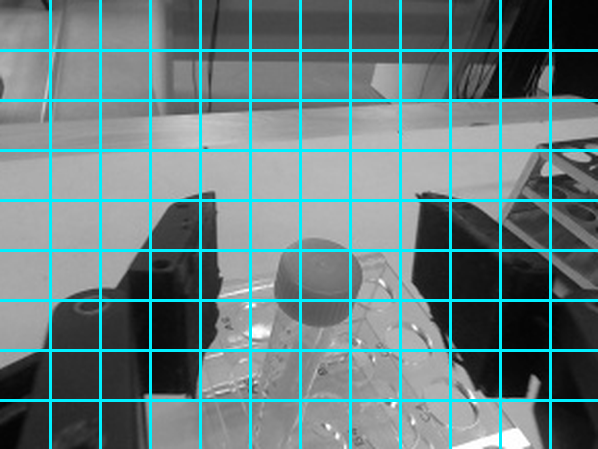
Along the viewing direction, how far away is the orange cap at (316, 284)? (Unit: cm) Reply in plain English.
The estimated depth of the orange cap at (316, 284) from the camera is 10.4 cm.
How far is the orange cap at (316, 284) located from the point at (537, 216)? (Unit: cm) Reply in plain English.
The distance from the orange cap at (316, 284) to the point at (537, 216) is 27.0 cm.
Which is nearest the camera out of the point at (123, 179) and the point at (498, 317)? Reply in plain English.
Of the point at (498, 317) and the point at (123, 179), the one nearer the lens is the point at (498, 317).
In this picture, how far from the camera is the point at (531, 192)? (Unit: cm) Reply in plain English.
In this image, the depth of the point at (531, 192) is roughly 31.5 cm.
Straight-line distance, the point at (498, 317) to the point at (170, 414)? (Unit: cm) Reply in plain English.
The actual distance between the point at (498, 317) and the point at (170, 414) is close to 16.5 cm.
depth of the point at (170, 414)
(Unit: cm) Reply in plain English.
Measured from the camera, the point at (170, 414) is 19.6 cm away.
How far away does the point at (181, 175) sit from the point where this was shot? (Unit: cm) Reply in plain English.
The distance from the camera to the point at (181, 175) is 34.0 cm.
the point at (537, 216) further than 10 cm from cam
yes
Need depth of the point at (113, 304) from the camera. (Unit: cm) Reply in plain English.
The point at (113, 304) is at a depth of 6.8 cm.
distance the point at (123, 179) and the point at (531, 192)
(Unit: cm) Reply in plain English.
The distance separating the point at (123, 179) and the point at (531, 192) is roughly 29.1 cm.
